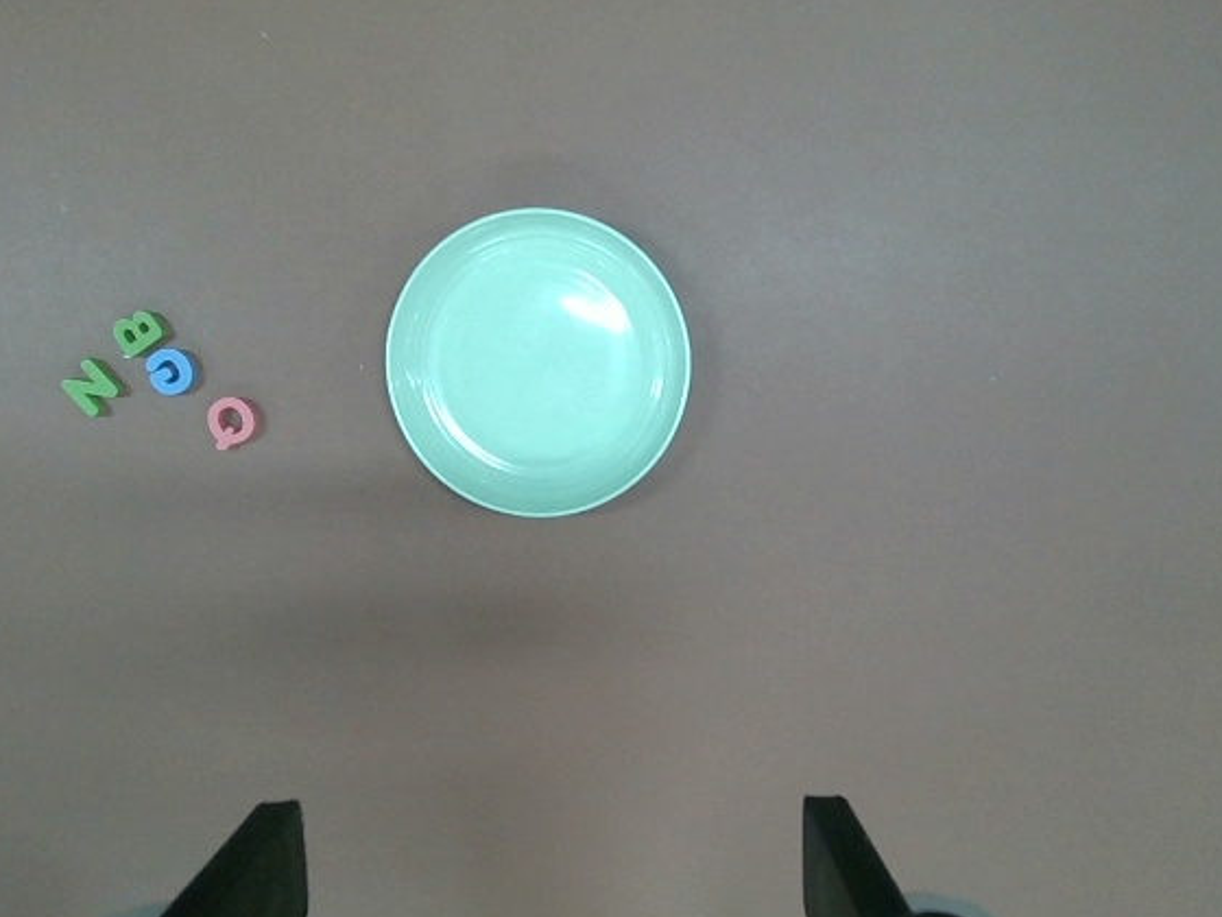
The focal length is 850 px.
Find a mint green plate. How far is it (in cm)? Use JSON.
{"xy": [540, 354], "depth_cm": 56.9}
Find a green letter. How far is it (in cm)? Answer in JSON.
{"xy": [97, 387], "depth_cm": 58.0}
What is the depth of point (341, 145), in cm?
55.2
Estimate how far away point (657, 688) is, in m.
0.611
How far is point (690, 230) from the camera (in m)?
0.555
